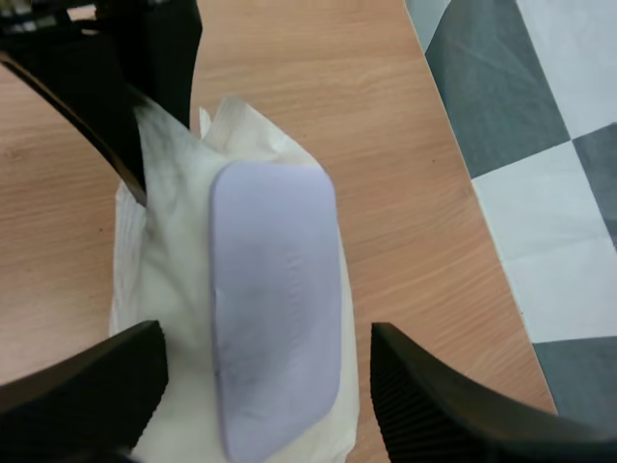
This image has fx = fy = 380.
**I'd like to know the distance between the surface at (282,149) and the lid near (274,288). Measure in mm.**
76 mm

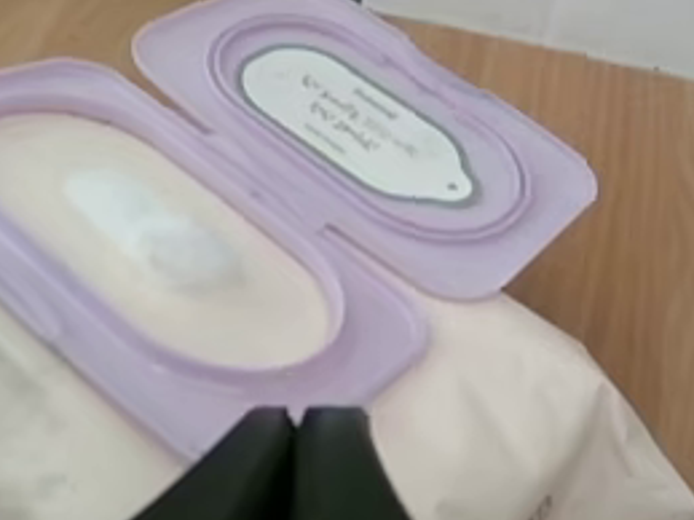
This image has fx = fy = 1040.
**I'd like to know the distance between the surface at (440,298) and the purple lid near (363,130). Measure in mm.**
56 mm

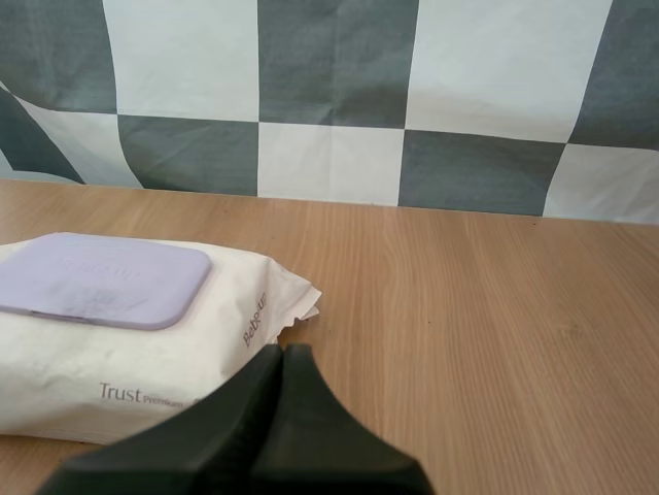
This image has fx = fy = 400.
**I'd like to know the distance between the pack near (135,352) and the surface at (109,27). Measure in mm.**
372 mm

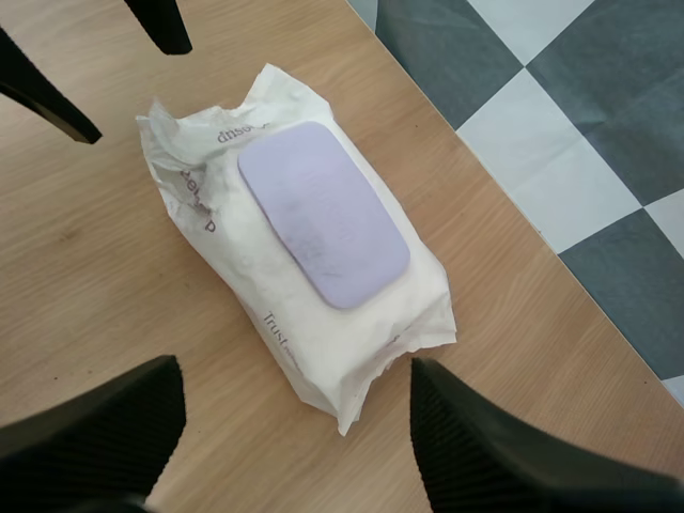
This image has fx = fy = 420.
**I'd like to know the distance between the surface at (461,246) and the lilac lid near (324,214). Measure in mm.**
167 mm

